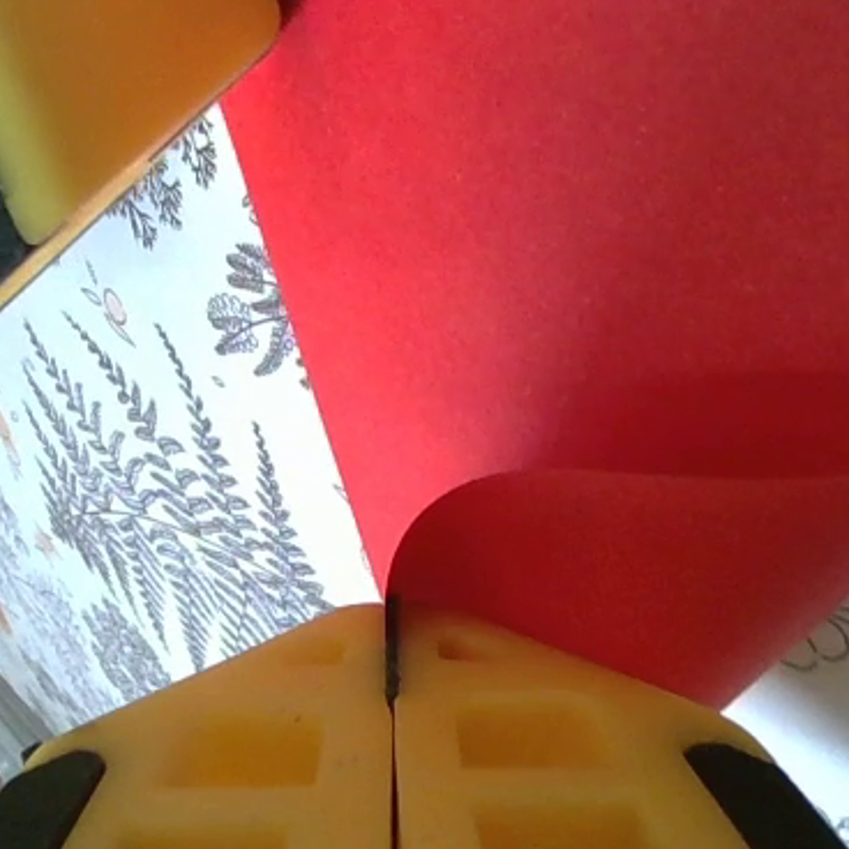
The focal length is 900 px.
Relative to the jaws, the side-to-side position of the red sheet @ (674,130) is 2.0 cm right.
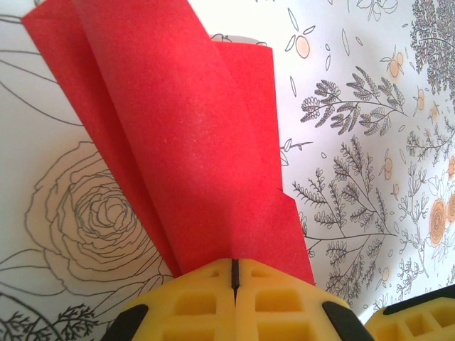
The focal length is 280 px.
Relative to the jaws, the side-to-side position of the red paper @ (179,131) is 1.6 cm left.
